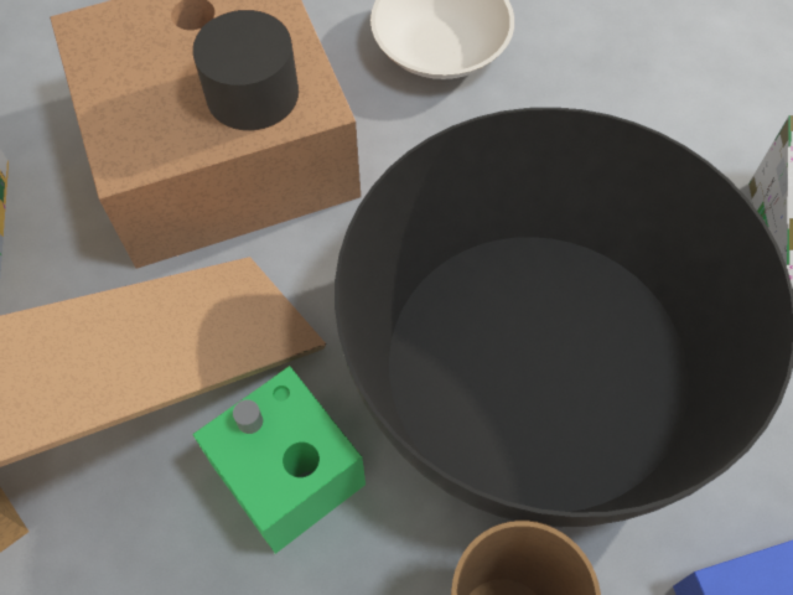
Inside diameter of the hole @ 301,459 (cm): 1.8
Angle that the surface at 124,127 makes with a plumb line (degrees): 90
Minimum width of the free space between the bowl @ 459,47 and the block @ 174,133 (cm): 4.7
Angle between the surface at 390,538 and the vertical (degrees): 90
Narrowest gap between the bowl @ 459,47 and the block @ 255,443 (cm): 23.1
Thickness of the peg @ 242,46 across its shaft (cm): 5.4
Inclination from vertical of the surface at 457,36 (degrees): 90
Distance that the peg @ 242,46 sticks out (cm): 3.9
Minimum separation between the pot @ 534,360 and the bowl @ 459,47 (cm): 9.8
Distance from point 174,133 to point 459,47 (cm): 22.6
